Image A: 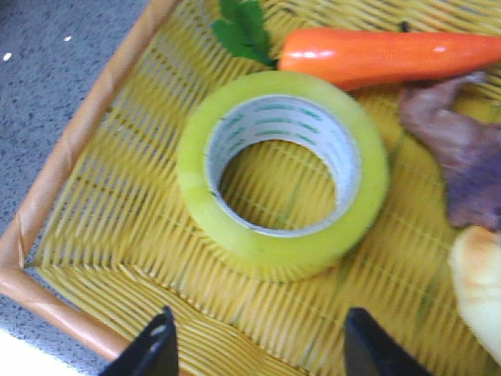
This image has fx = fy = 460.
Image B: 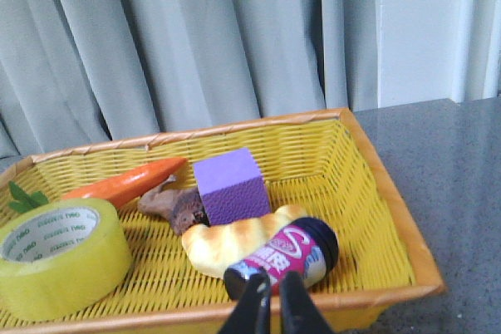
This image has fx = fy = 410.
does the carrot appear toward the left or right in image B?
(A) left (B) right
(A)
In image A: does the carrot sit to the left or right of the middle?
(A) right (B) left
(A)
